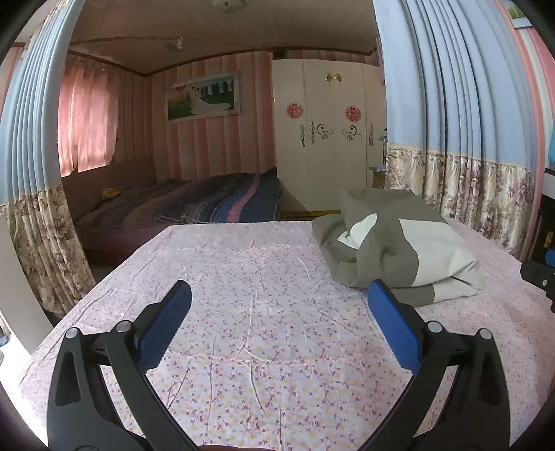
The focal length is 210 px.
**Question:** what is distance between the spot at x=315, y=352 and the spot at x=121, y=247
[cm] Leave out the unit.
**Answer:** 192.1

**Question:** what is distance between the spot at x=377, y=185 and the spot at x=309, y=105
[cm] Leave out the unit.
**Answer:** 131.4

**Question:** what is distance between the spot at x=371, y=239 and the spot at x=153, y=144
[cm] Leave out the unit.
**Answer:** 388.2

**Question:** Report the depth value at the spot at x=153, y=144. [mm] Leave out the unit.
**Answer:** 3093

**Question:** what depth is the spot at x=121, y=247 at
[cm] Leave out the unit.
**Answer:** 151.3

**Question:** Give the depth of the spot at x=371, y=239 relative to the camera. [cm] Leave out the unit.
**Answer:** 27.5

